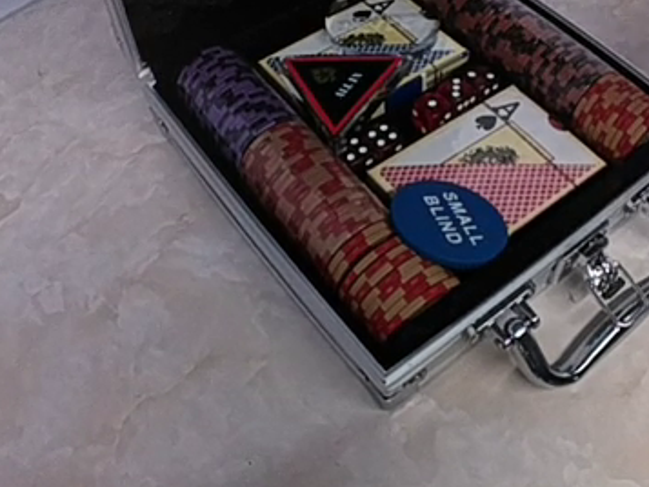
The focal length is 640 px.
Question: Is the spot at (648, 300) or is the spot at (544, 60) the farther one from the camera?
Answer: the spot at (544, 60)

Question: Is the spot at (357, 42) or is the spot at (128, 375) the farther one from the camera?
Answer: the spot at (357, 42)

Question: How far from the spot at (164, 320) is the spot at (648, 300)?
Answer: about 0.212 m

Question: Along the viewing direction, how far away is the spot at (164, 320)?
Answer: about 0.283 m

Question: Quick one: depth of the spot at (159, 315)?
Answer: about 0.284 m

